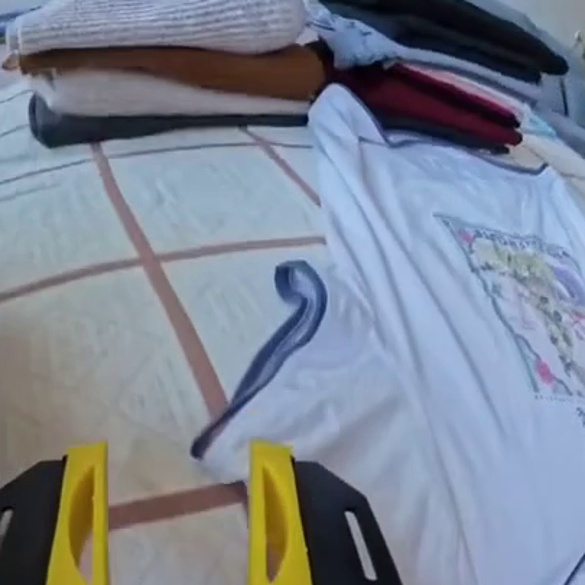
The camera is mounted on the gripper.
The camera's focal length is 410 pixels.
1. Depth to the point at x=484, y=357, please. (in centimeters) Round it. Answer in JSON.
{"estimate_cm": 32}
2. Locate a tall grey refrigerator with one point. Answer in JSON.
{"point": null}
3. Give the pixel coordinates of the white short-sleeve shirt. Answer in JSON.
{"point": [458, 395]}
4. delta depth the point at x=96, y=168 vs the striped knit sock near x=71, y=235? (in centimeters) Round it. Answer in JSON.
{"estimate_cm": null}
